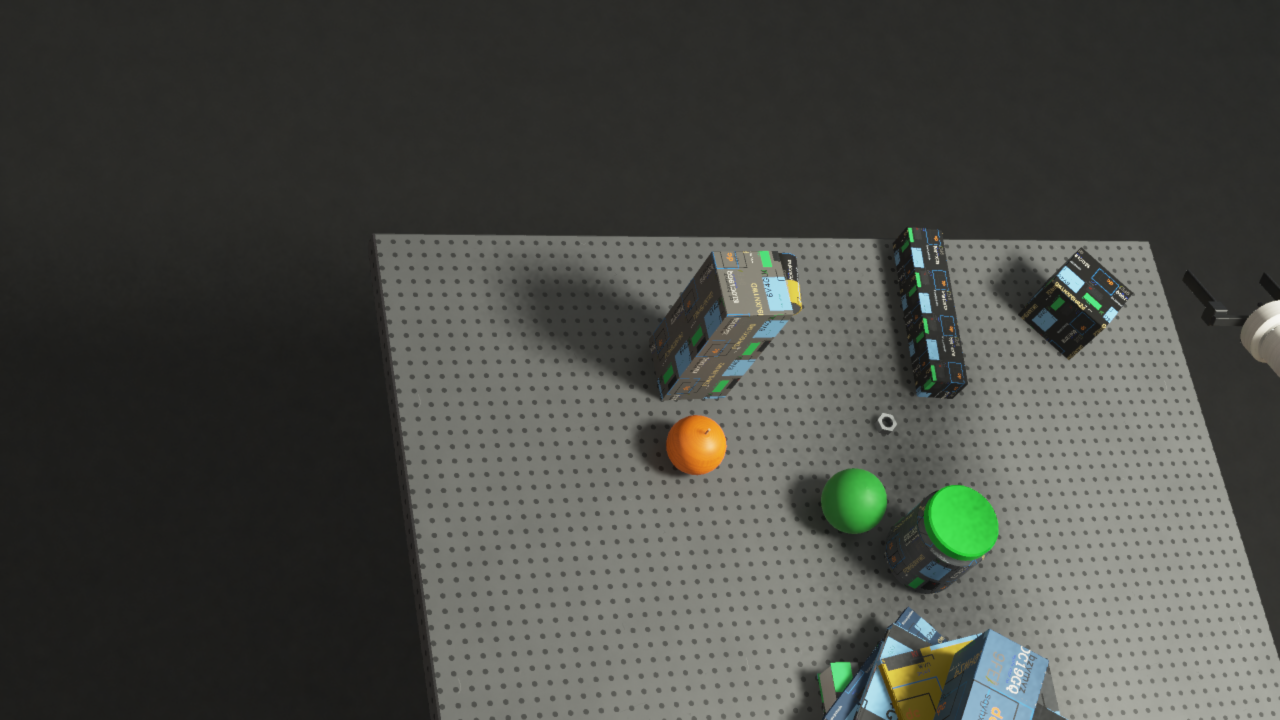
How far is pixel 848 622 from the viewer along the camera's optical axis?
2.056m

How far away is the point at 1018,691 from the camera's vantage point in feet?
6.287

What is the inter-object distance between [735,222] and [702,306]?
1.401 meters

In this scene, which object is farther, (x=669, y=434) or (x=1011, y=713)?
(x=669, y=434)

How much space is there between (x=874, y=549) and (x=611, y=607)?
0.984 ft

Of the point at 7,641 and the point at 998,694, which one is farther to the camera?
the point at 7,641

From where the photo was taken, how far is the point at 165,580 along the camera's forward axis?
2796mm

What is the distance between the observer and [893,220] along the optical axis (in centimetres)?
349.3

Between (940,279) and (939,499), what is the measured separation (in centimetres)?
31.1

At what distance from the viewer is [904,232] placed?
2.265 m

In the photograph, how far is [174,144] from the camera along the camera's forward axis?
310.6 cm

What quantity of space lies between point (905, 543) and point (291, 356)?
124.5 centimetres

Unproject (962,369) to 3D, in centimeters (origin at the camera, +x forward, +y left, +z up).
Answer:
(219.5, -34.6, -1.0)

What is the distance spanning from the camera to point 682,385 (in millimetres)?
2076

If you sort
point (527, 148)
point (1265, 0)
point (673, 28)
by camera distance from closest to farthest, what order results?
point (527, 148) → point (673, 28) → point (1265, 0)

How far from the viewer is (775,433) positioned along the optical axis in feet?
6.984

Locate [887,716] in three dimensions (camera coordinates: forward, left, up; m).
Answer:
(1.955, -0.236, -0.340)
